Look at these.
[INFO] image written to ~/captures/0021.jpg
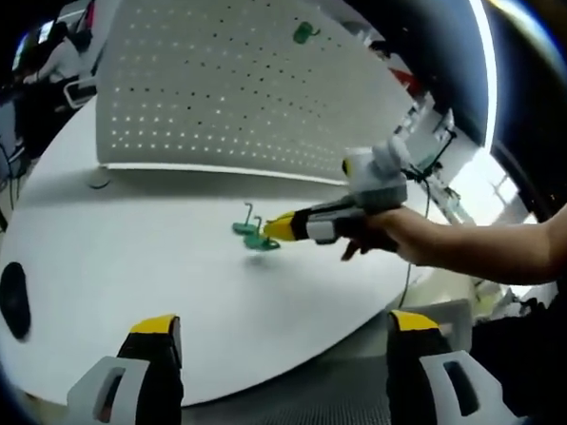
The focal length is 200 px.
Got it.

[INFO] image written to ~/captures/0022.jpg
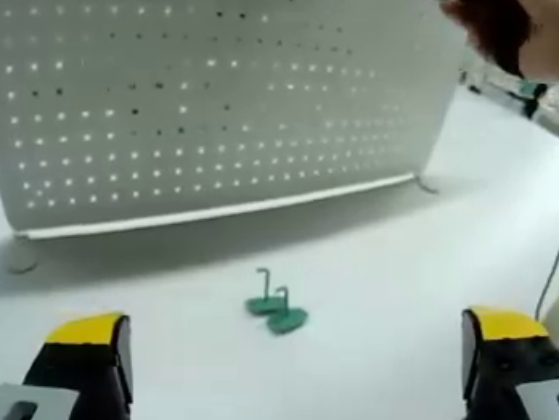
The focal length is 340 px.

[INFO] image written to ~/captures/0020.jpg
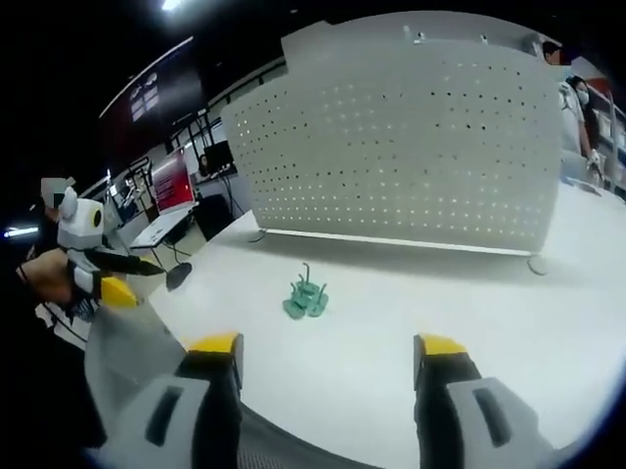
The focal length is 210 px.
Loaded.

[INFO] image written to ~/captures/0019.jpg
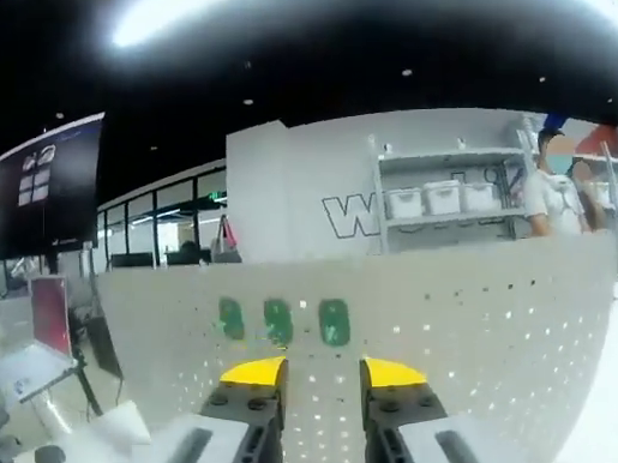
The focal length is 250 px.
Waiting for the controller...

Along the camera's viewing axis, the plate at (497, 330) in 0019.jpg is six inches out.
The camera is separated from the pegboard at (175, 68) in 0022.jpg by twelve inches.
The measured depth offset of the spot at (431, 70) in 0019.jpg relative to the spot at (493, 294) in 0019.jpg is sixty-nine inches.
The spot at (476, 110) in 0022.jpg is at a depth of fifty-two inches.
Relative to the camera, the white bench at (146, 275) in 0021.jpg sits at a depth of eight inches.
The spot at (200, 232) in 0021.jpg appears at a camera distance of eleven inches.
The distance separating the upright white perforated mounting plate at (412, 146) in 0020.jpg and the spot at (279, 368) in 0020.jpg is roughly fifteen inches.
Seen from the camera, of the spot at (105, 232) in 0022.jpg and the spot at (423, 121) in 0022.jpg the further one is the spot at (423, 121) in 0022.jpg.
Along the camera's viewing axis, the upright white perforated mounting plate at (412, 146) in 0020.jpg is eleven inches out.
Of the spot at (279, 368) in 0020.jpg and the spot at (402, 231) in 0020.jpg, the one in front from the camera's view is the spot at (279, 368) in 0020.jpg.
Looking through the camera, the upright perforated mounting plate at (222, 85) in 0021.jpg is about eleven inches away.
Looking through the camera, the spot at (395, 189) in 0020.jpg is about fourteen inches away.
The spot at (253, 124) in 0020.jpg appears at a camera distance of fifteen inches.
